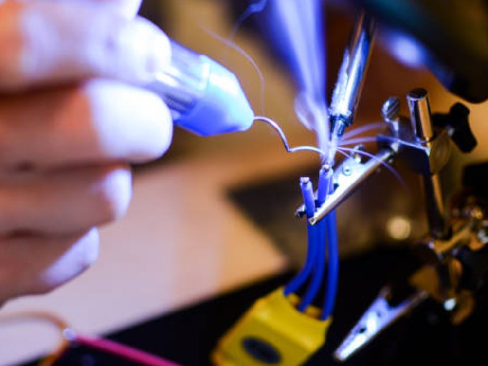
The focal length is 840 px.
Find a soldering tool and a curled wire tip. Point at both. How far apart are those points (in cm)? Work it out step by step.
Soldering tool: pixel (350, 82), depth ≈ 27.7 cm
Curled wire tip: pixel (284, 137), depth ≈ 30.3 cm
Gap in the image plane ≈ 2.7 cm
Depth gap = 30.3 − 27.7 = 2.6 cm
Straight-line distance = √(gap in the image plane² + depth gap²) = √(2.7² + 2.6²) = 3.7 cm
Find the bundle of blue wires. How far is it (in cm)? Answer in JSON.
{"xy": [318, 249], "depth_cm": 30.6}
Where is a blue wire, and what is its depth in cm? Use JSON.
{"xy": [331, 266], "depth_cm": 31.8}
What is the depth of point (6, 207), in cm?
26.2
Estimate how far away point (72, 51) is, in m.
0.237
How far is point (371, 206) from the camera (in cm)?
45.6
